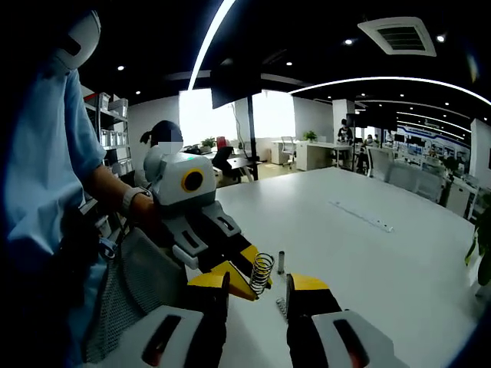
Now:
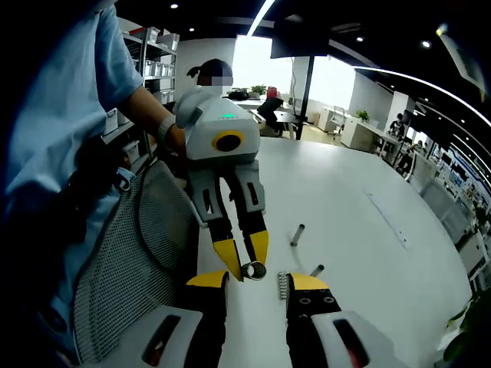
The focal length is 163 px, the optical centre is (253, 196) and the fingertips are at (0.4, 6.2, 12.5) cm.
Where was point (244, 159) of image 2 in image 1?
[208, 199]
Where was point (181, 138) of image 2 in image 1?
[146, 204]
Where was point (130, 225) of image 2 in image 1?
[123, 291]
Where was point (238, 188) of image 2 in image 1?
[211, 224]
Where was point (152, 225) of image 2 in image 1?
[142, 290]
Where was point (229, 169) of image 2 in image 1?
[198, 212]
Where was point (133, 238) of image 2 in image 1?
[128, 302]
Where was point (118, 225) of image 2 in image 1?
[112, 291]
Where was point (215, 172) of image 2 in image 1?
[187, 217]
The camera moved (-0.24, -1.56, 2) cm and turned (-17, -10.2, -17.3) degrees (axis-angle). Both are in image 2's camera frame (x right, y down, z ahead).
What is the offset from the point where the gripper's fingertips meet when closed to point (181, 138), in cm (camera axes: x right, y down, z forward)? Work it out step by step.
Match in image 1: (146, 204)
Lens distortion: too large to triangulate
Depth by eye ~ 19.7 cm
Right of the camera ~ -9.8 cm
Down from the camera ~ -8.0 cm
Offset = (right, down, depth) - fingertips = (-9.8, -8.0, 19.7) - (0.4, 6.2, 12.5) = (-10.2, -14.2, 7.2) cm
Between the fingers? no
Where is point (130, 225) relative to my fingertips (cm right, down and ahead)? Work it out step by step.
Match in image 1: (123, 291)
Lens distortion: too large to triangulate
Depth by eye ~ 19.2 cm
Right of the camera ~ -18.4 cm
Down from the camera ~ 4.4 cm
Offset = (right, down, depth) - fingertips = (-18.4, 4.4, 19.2) - (0.4, 6.2, 12.5) = (-18.8, -1.8, 6.7) cm
Between the fingers? no
